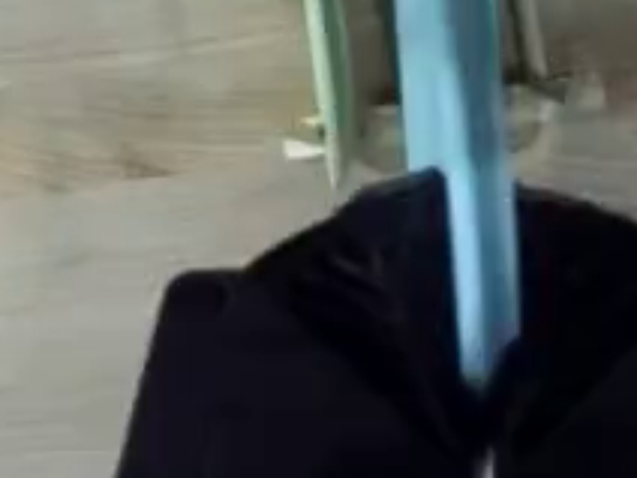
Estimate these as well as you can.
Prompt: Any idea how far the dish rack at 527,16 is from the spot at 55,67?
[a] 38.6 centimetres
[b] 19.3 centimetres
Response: b

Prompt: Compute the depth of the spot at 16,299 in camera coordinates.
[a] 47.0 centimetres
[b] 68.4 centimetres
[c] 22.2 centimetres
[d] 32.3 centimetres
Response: a

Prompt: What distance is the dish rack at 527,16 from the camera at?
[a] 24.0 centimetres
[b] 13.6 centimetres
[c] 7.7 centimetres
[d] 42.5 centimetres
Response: d

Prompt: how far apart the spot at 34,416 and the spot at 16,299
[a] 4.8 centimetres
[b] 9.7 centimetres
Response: a

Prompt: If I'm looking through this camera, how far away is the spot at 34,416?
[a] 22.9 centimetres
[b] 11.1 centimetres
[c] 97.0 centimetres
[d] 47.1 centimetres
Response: d

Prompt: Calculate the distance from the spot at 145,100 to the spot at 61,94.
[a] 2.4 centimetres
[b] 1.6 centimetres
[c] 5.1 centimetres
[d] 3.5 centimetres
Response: d

